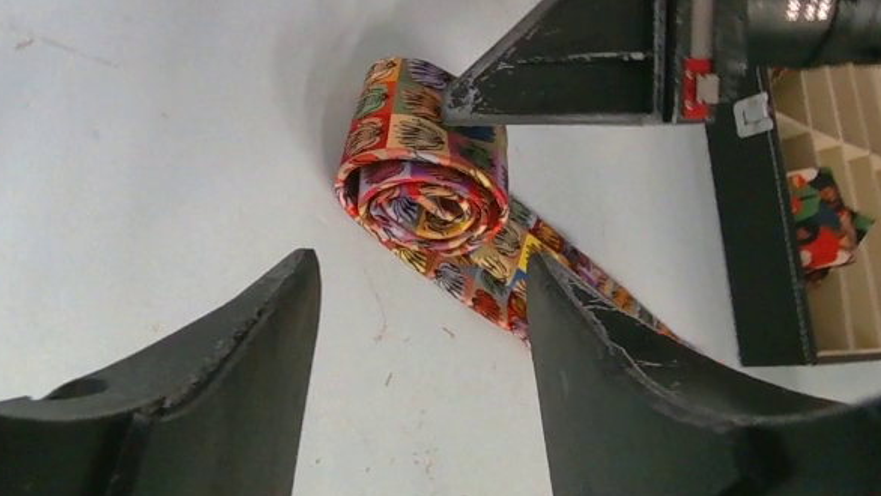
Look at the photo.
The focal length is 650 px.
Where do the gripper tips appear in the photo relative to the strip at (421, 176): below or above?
below
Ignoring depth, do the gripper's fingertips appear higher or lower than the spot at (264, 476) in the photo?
higher
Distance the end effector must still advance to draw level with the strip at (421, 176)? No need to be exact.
about 74 millimeters
